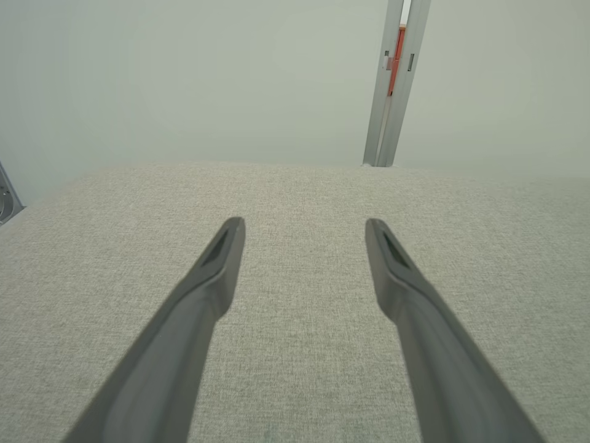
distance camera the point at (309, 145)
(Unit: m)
0.738 m
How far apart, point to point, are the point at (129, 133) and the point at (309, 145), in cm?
44.4 cm
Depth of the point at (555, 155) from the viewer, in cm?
72.7 cm
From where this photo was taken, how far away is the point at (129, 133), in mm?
728 mm
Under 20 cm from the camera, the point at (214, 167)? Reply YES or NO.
NO
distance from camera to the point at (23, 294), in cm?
23.4 cm
